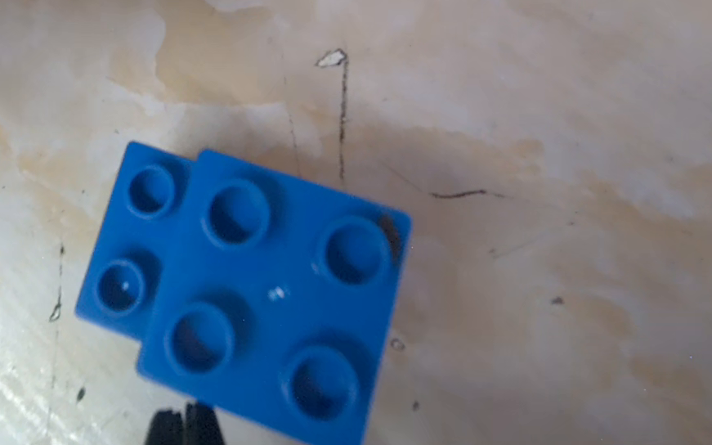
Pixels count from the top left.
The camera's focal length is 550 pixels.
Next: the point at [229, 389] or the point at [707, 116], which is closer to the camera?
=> point at [229, 389]
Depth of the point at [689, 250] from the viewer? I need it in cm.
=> 15.4
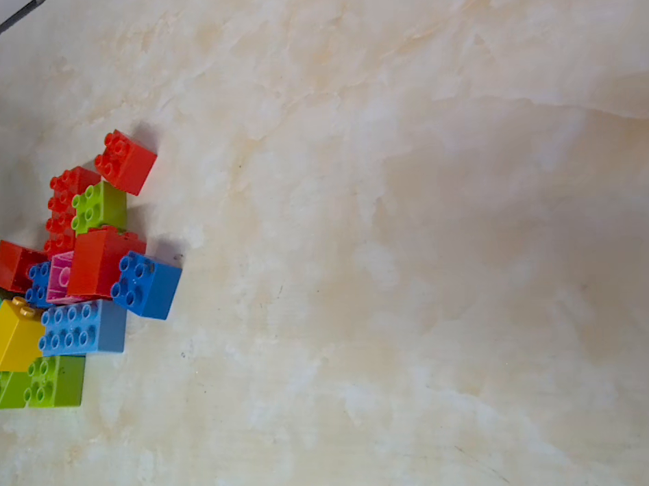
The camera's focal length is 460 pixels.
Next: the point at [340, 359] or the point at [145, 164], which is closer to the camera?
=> point at [340, 359]
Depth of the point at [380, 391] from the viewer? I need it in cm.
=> 20.4
